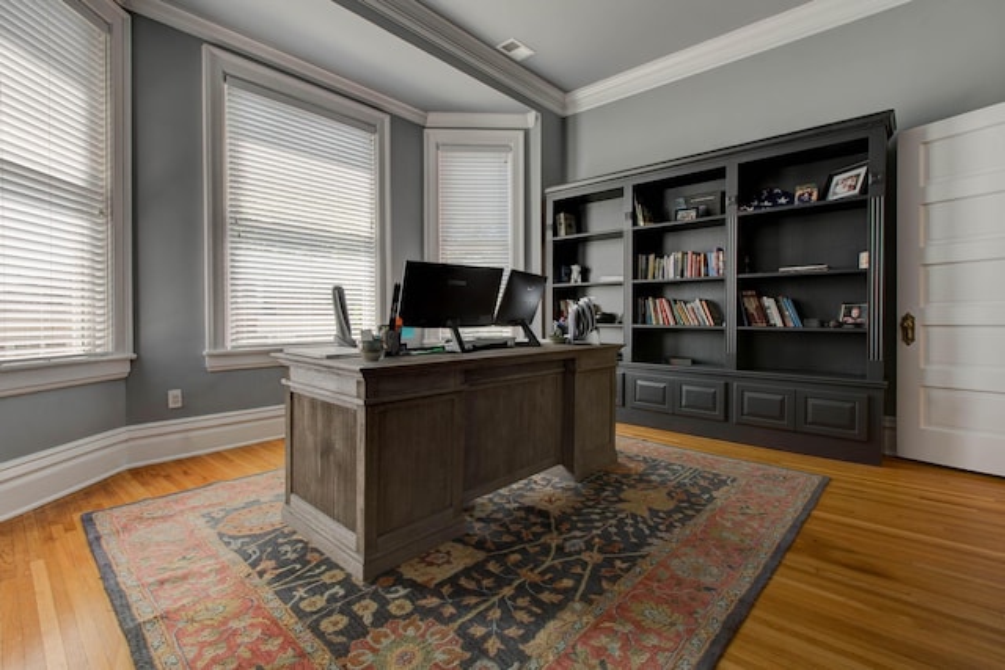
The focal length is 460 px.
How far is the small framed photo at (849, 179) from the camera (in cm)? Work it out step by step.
Edges: (826, 192), (867, 176)
Physical span ≈ 30.6 cm
Span in the image = √((867 − 826)² + (192 − 176)²) = 44 px
Distance = focal length × physical span ÷ span in the image = 460 × 30.6 ÷ 44 = 319.9 cm
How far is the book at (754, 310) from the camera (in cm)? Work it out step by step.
Edges: (748, 290), (757, 326)
Physical span ≈ 29.5 cm
Span in the image = √((757 − 748)² + (326 − 290)²) = 37 px
Distance = focal length × physical span ÷ span in the image = 460 × 29.5 ÷ 37 = 366.8 cm
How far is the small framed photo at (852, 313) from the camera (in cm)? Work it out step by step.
Edges: (838, 315), (867, 315)
Physical span ≈ 21.0 cm
Span in the image = 867 − 838 = 29 px
Distance = focal length × physical span ÷ span in the image = 460 × 21.0 ÷ 29 = 333.1 cm
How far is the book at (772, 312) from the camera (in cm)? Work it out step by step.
Edges: (766, 296), (778, 327)
Physical span ≈ 25.8 cm
Span in the image = √((778 − 766)² + (327 − 296)²) = 33 px
Distance = focal length × physical span ÷ span in the image = 460 × 25.8 ÷ 33 = 359.6 cm
